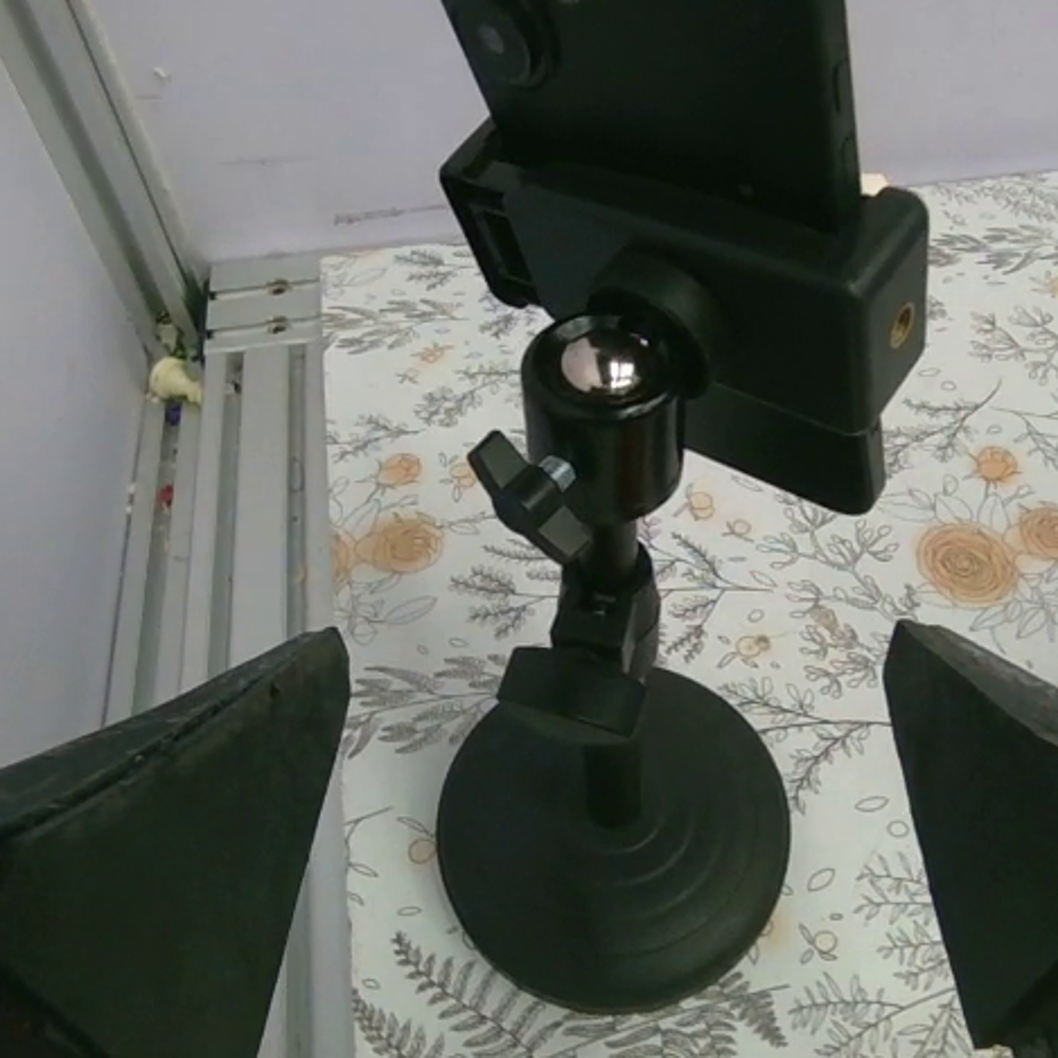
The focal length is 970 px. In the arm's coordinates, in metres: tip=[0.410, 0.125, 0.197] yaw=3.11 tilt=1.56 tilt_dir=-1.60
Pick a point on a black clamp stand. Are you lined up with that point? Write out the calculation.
Black clamp stand: pixel (612, 810)
Where the gripper would land if lowered straight down: (624, 964)
Offset right in the picture ~ -0.003 m
Offset up in the picture ~ 0.039 m
Picture right, in the arm's axes = (cos(yaw), sin(yaw)) = (cos(3.11), sin(3.11)) = (-1.000, 0.032)
Picture up, in the arm's axes = (-sin(yaw), cos(yaw)) = (-0.032, -1.000)
Move = offset right * picture right + offset up * picture up = -0.003 * (-1.000, 0.032) + 0.039 * (-0.032, -1.000) = (0.002, -0.039) m
New position = tip + move = (0.410, 0.125) + (0.002, -0.039) = (0.412, 0.086) m
Distance to move = sqrt(0.002**2 + (-0.039)**2) = 0.039 m
Lined up (within 0.02 m)? 0.039 >= 0.02, so no
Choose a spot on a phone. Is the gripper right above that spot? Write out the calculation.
Phone: pixel (666, 77)
Where the gripper would land if lowered straight down: (624, 964)
Offset right in the picture ~ 0.008 m
Offset up in the picture ~ 0.060 m
Picture right, in the arm's axes = (cos(yaw), sin(yaw)) = (cos(3.11), sin(3.11)) = (-1.000, 0.032)
Picture up, in the arm's axes = (-sin(yaw), cos(yaw)) = (-0.032, -1.000)
Move = offset right * picture right + offset up * picture up = 0.008 * (-1.000, 0.032) + 0.060 * (-0.032, -1.000) = (-0.010, -0.060) m
New position = tip + move = (0.410, 0.125) + (-0.010, -0.060) = (0.400, 0.065) m
Distance to move = sqrt((-0.010)**2 + (-0.060)**2) = 0.061 m
Lined up (within 0.02 m)? 0.061 >= 0.02, so no
